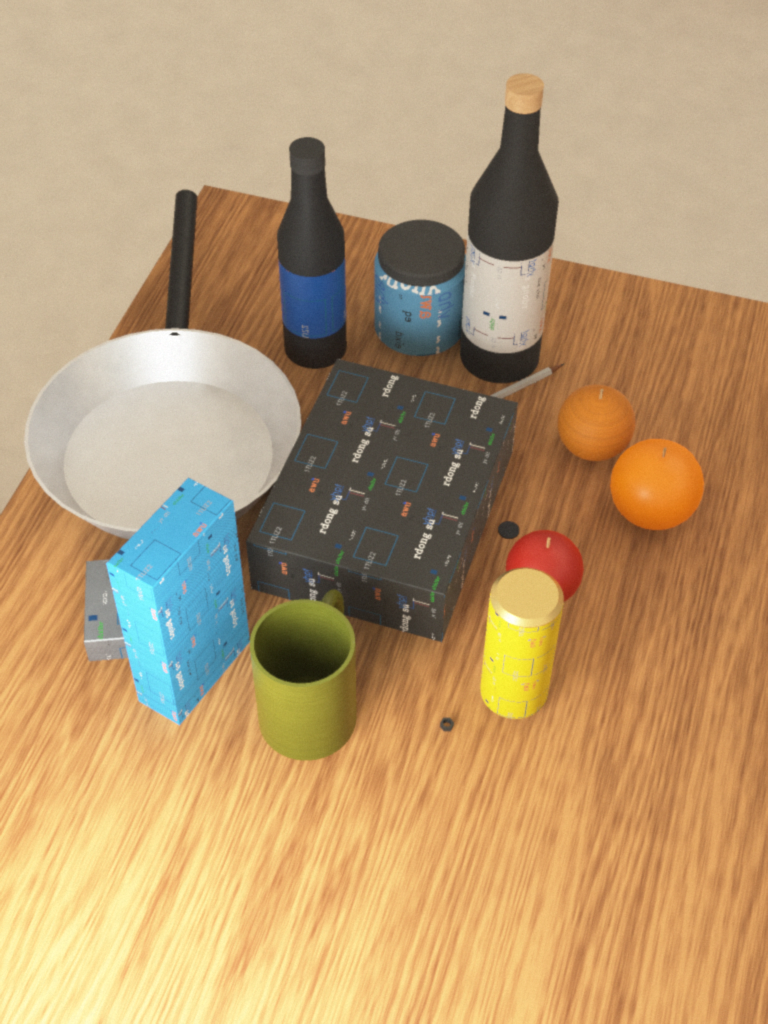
Work out whether the point at 674,105 or the bottle @ 509,246 is the more distant one.
A) the bottle @ 509,246
B) the point at 674,105
-> B) the point at 674,105
Who is nearer to the camera, the can @ 520,642 or the jar @ 419,287?
A) the can
B) the jar
-> A) the can
How far from the point at 251,377 is the point at 21,465?
A) 88 centimeters
B) 140 centimeters
C) 55 centimeters
D) 35 centimeters
-> A) 88 centimeters
